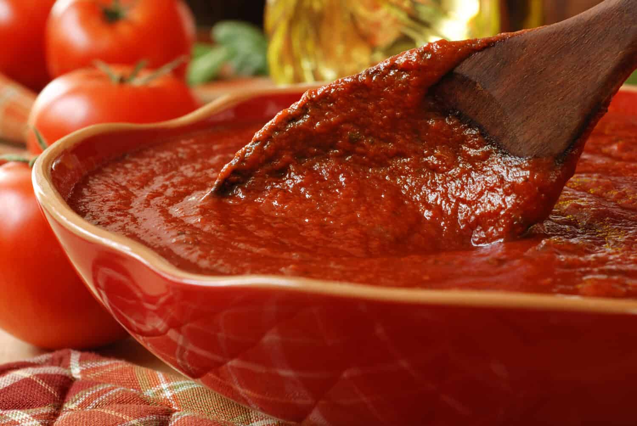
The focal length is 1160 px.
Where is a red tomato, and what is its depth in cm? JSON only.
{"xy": [104, 102], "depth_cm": 46.6}
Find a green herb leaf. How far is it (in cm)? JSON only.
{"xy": [230, 52], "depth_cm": 65.9}
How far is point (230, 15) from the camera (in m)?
0.811
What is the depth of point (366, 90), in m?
0.353
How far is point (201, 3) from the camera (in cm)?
81.1
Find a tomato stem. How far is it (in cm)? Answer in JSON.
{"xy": [160, 71], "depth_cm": 48.4}
